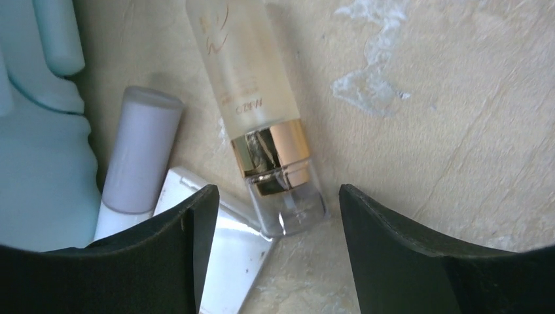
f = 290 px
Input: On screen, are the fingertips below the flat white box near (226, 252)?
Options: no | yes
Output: no
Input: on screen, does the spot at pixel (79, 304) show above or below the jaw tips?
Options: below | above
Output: below
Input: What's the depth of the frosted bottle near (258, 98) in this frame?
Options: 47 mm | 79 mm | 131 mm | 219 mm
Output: 131 mm
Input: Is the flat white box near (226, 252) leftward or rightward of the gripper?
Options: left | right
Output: left
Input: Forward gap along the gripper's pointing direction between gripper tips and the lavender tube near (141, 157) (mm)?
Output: 20 mm
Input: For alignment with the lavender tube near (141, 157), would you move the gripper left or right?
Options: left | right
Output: left
